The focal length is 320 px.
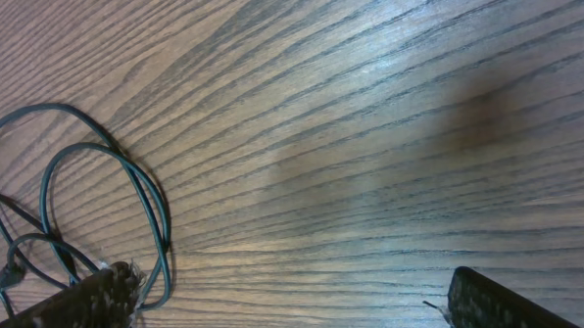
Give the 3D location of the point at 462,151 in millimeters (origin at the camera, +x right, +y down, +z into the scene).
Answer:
(71, -5, 129)

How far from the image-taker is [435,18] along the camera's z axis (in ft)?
0.398

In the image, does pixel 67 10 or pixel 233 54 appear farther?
pixel 67 10

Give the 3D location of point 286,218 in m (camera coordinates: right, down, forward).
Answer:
(-0.003, 0.030, 0.173)

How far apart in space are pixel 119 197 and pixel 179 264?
64 millimetres

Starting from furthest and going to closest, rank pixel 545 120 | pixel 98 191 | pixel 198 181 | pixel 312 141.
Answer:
1. pixel 98 191
2. pixel 198 181
3. pixel 312 141
4. pixel 545 120

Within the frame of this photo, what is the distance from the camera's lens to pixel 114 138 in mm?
210

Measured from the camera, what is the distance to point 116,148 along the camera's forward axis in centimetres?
21.0

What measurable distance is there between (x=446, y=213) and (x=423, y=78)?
5.9 cm

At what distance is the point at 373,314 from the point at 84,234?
226 mm

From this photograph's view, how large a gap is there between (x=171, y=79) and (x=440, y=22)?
0.137m

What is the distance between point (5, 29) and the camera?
0.739ft

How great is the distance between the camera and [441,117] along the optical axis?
129 millimetres

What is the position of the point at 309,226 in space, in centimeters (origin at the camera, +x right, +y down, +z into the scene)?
(0.9, 3.3, 16.8)

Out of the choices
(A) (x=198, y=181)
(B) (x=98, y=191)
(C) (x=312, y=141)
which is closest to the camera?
(C) (x=312, y=141)

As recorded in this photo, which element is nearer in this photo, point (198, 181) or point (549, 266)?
point (549, 266)

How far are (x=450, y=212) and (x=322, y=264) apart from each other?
71mm

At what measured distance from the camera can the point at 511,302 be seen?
0.071m

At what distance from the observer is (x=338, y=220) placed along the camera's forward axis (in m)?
0.160

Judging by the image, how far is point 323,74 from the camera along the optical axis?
0.473 feet

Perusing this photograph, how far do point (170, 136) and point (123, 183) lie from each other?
2.32 inches

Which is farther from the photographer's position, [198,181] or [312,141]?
[198,181]

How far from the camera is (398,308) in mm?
160
